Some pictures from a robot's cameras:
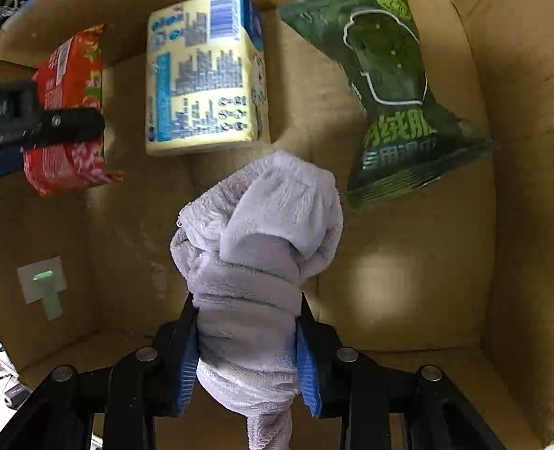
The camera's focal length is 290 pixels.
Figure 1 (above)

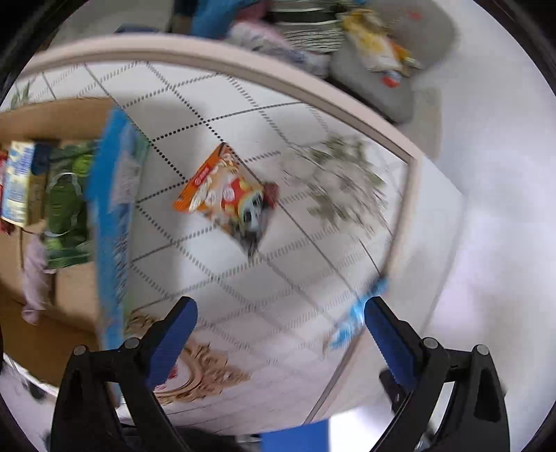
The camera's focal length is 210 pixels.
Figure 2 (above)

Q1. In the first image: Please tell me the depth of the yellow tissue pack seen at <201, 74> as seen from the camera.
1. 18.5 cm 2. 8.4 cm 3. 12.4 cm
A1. 3. 12.4 cm

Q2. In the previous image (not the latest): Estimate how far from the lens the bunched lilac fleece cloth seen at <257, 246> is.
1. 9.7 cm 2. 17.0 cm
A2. 1. 9.7 cm

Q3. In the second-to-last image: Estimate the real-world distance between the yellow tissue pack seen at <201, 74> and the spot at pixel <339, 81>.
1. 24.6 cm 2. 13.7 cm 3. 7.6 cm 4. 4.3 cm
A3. 3. 7.6 cm

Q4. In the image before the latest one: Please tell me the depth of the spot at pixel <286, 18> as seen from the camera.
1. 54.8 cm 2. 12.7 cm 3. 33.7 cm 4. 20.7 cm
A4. 2. 12.7 cm

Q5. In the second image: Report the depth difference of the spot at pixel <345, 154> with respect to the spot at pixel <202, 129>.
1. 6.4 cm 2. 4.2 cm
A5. 1. 6.4 cm

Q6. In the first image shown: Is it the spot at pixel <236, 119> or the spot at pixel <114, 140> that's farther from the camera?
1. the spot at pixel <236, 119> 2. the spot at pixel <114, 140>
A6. 2. the spot at pixel <114, 140>

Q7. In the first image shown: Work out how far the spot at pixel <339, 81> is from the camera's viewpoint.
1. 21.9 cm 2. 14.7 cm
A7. 2. 14.7 cm

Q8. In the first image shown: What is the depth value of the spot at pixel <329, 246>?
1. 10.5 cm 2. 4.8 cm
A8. 1. 10.5 cm

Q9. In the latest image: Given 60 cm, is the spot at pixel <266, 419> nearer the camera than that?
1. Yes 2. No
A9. 1. Yes

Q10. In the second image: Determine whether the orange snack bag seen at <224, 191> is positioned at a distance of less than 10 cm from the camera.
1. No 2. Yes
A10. 1. No

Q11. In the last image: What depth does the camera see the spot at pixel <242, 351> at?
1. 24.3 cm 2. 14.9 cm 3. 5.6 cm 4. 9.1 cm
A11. 1. 24.3 cm

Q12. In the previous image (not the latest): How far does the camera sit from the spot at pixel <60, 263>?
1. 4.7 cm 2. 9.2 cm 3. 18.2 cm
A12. 3. 18.2 cm

